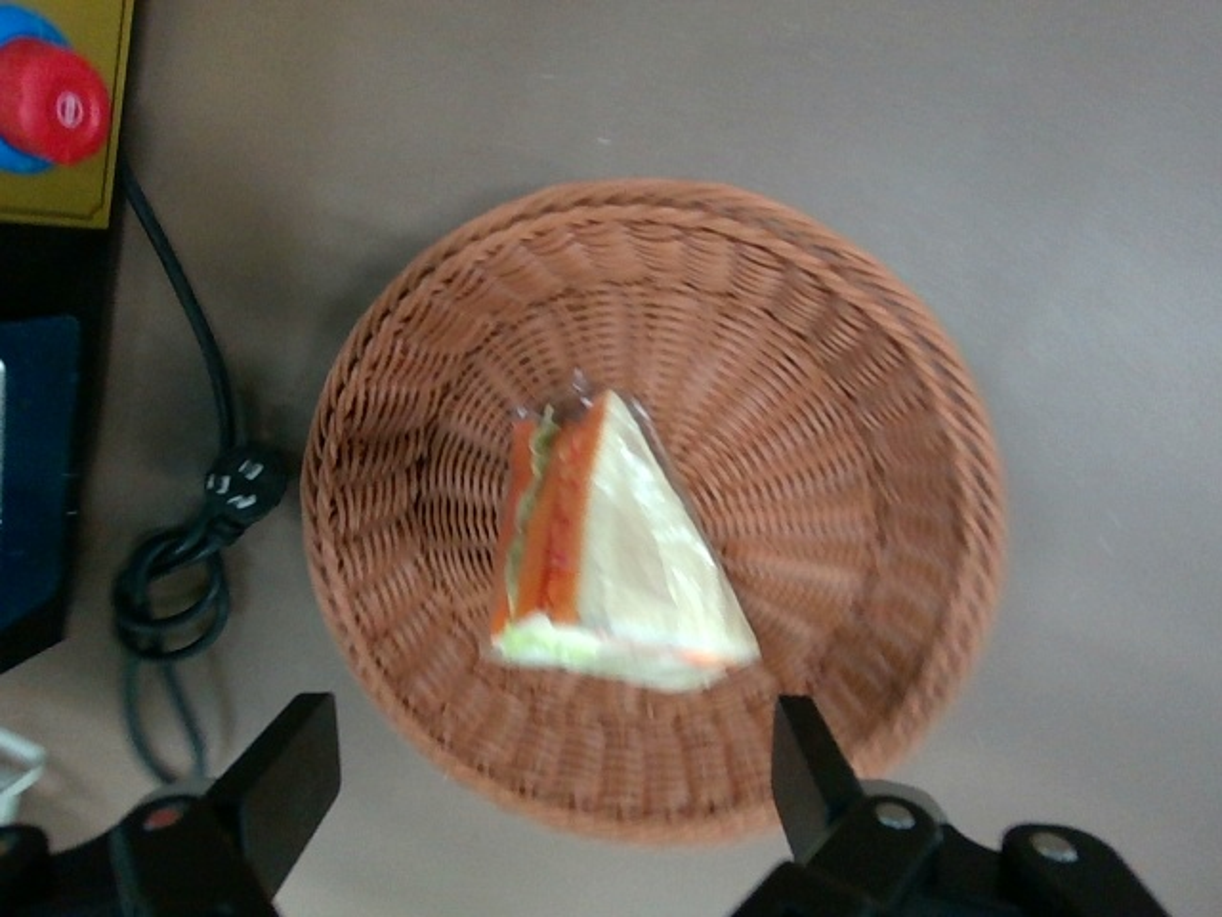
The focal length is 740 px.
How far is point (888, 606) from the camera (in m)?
0.331
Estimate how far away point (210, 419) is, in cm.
38.1
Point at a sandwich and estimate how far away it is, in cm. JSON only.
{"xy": [611, 554], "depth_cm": 26.1}
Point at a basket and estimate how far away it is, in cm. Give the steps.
Pixel: (821, 383)
Opposite edges: (350, 661), (958, 356)
Size in pixels = √((958 - 350)² + (661 - 356)²) = 680 px
Real size ≈ 29.1 cm
Depth = focal length · real size / size in pixels = 740 · 29.1 / 680 = 31.7 cm
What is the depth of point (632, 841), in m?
0.349
